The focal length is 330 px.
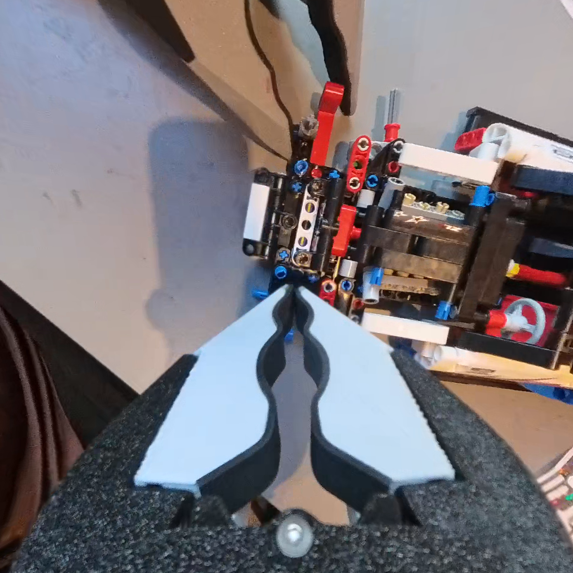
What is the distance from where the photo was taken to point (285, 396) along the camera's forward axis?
19.7 cm

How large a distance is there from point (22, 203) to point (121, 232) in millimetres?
47

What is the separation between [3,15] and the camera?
16.3 cm

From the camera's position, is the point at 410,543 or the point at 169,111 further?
the point at 169,111

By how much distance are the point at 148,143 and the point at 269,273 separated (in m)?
0.085

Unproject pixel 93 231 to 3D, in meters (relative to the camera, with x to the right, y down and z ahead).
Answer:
(-0.098, -0.027, 0.178)

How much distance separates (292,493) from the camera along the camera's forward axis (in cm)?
20.7

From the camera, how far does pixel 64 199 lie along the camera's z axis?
17.5 cm

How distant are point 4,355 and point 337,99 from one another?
27.8cm

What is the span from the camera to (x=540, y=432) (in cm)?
21.1

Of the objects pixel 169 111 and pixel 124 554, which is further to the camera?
pixel 169 111

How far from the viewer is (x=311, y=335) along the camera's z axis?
10.3cm

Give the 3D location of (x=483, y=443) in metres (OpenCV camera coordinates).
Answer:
(0.042, 0.034, 0.066)

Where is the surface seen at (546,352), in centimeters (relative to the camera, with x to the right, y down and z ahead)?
(10.6, 2.7, 12.9)

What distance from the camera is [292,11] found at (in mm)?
169

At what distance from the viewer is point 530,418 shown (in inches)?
8.22

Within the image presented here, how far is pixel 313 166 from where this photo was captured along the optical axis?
15.9 cm

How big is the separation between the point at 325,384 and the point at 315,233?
0.084 meters

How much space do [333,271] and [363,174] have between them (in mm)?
44

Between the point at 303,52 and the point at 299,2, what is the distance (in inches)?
0.76
